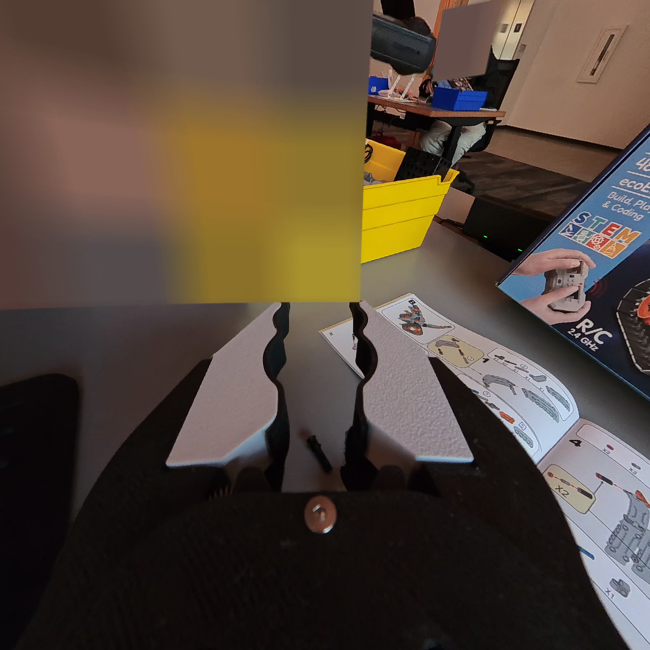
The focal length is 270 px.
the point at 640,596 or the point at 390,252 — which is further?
the point at 390,252

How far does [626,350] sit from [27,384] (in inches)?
16.99

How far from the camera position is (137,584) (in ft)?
0.138

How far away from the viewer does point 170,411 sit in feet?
0.246

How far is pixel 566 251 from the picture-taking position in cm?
24.6

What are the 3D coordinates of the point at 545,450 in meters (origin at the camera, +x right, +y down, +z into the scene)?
(0.152, 0.086, 0.188)

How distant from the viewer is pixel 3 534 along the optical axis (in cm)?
12.8

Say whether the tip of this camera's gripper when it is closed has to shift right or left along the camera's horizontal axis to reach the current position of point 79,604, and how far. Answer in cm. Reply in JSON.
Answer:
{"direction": "left", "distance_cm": 3.7}

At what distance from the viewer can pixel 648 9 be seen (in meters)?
4.106

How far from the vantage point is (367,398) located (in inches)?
3.09

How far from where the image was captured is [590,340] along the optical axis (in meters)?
0.225

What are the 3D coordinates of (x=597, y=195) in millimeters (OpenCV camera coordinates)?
(236, -113, 236)

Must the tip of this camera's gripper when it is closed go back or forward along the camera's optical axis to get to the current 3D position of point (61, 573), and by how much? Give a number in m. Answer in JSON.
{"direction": "back", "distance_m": 0.107}

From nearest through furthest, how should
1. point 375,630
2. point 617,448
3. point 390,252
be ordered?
1. point 375,630
2. point 617,448
3. point 390,252

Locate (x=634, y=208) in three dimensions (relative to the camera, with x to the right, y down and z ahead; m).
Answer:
(0.246, -0.092, 0.216)

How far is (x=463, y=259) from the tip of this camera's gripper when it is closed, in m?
0.311

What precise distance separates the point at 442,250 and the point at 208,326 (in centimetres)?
33.4

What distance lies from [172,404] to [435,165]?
36.8 centimetres

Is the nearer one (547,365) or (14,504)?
(14,504)

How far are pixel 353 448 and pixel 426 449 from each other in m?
0.131

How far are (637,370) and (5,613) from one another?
383 millimetres

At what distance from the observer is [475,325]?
28.3cm

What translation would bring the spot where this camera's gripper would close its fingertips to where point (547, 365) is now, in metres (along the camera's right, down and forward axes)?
(0.204, 0.050, 0.095)

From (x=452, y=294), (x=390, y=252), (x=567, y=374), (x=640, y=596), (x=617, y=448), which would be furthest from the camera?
(x=390, y=252)

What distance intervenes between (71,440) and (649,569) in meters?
0.338

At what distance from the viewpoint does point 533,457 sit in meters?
0.183

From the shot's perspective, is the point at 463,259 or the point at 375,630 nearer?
the point at 375,630
